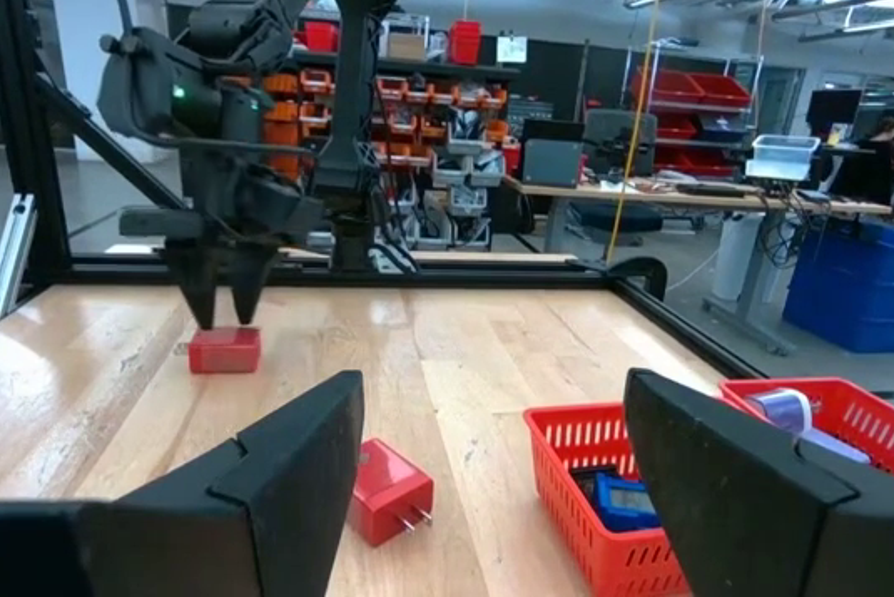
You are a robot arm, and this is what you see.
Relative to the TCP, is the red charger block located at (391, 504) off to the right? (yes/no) no
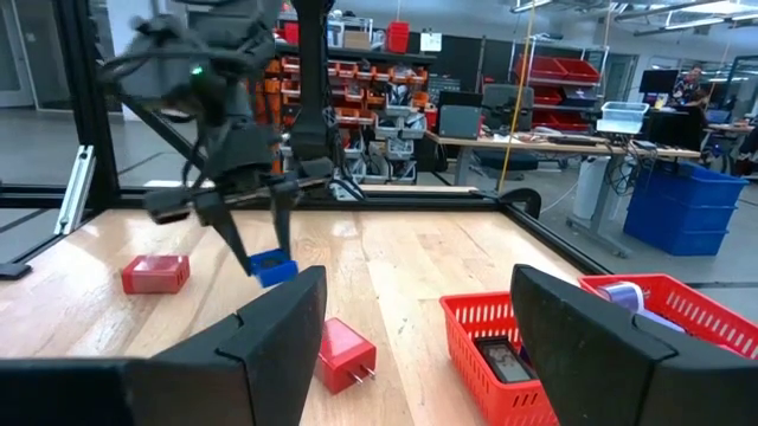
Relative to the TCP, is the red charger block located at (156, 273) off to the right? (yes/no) no
